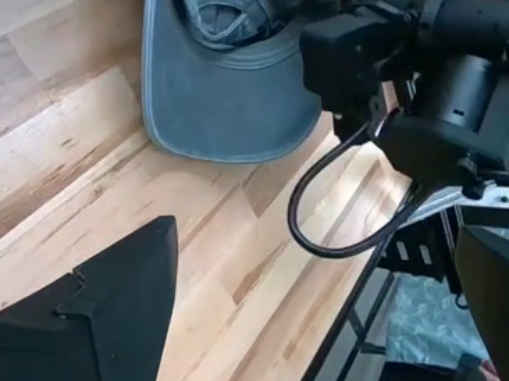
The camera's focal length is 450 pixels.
How far left or right should I steer the arm to line up with the hat?
=> 6.6 centimeters left.
Report the distance the hat lies ahead of the fingertips along the gripper's heading.
=> Roughly 25.4 centimeters.
